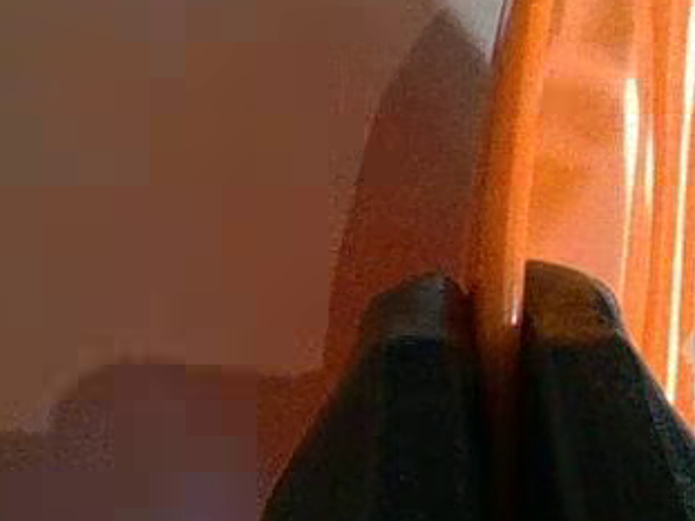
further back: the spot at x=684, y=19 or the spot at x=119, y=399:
The spot at x=684, y=19
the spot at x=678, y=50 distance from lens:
20.0 cm
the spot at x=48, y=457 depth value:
12.4 cm
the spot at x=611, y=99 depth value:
18.3 cm
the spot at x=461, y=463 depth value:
6.6 cm
